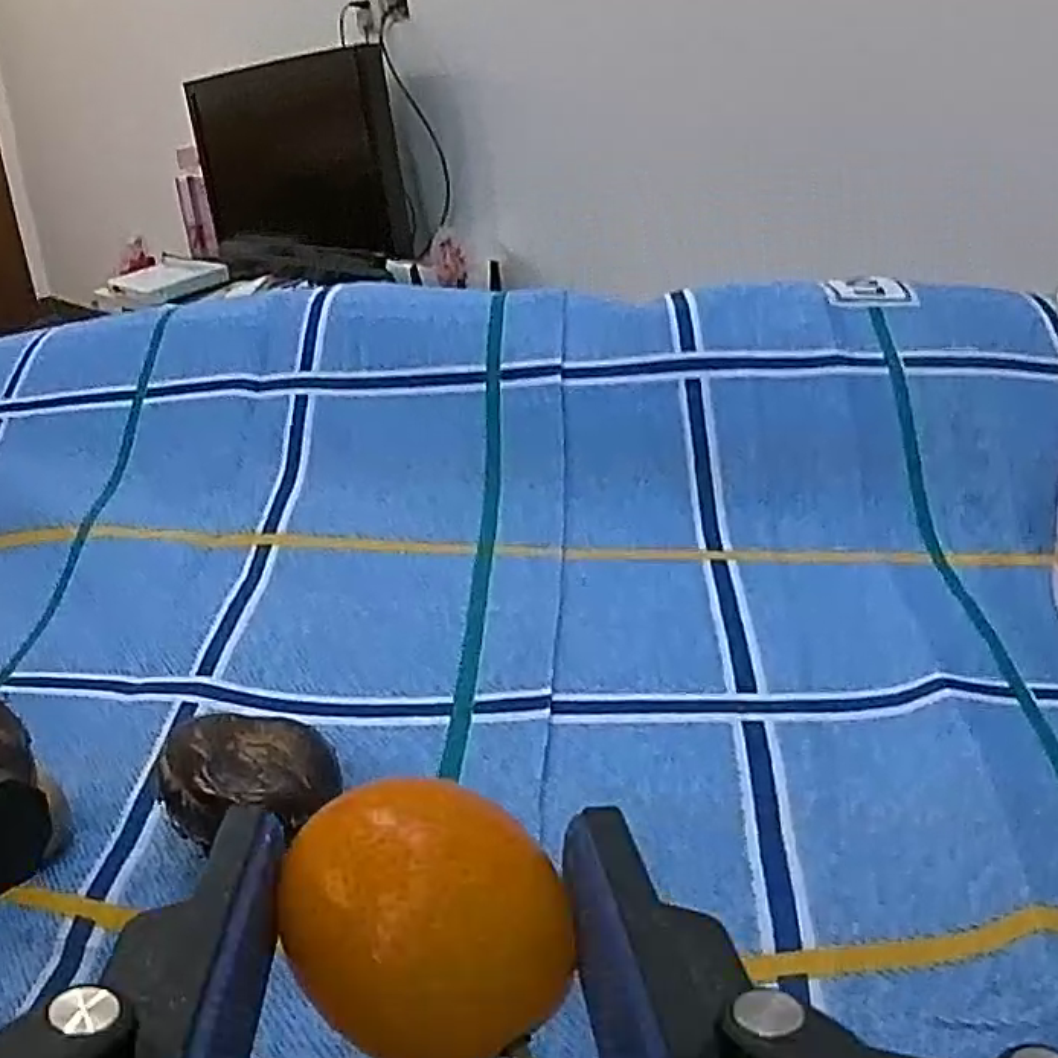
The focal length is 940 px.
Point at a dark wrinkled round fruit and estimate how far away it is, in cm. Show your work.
Location: (223, 763)
Edge pixels: (159, 786), (337, 764)
Size in pixels = √((337 − 159)² + (786 − 764)²) = 179 px
Real size ≈ 4.0 cm
Depth = focal length × real size ÷ size in pixels = 940 × 4.0 ÷ 179 = 21.0 cm
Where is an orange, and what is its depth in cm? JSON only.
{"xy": [426, 927], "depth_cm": 10.3}
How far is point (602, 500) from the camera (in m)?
0.319
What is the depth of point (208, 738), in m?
0.208
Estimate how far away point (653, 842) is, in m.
0.195
